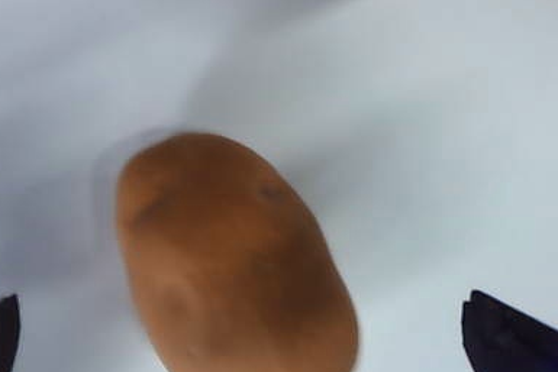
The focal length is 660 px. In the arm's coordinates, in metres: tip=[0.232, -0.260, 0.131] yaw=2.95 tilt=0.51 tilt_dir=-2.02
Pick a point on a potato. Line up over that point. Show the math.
Potato: pixel (235, 278)
Where the gripper would land: (227, 307)
Offset right in the picture ≈ 0.002 m
Offset up in the picture ≈ 0.007 m
Picture right, in the arm's axes = (cos(yaw), sin(yaw)) = (cos(2.95), sin(2.95)) = (-0.982, 0.190)
Picture up, in the arm's axes = (-sin(yaw), cos(yaw)) = (-0.190, -0.982)
Move = offset right · picture right + offset up · picture up = 0.002 · (-0.982, 0.190) + 0.007 · (-0.190, -0.982) = (-0.003, -0.006) m
Target = tip + move = (0.232, -0.260) + (-0.003, -0.006) = (0.229, -0.266) m
Distance to move = √((-0.003)² + (-0.006)²) = 0.007 m
Already lined up (within 0.02 m)? 0.007 < 0.02, so yes
